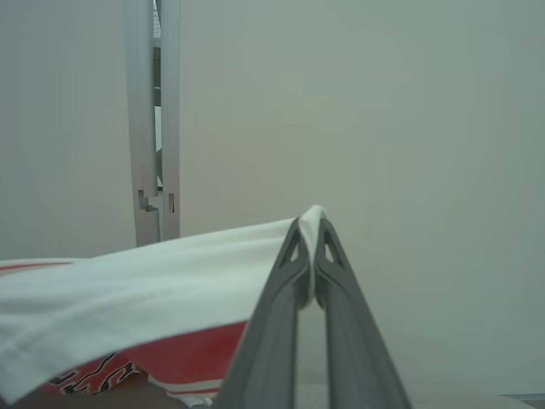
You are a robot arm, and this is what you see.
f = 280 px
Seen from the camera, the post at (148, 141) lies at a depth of 501 mm.
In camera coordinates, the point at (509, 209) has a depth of 492 mm.
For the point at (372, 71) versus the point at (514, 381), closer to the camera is the point at (372, 71).
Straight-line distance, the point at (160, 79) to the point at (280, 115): 205 mm.
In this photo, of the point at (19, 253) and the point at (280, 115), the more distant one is the point at (19, 253).
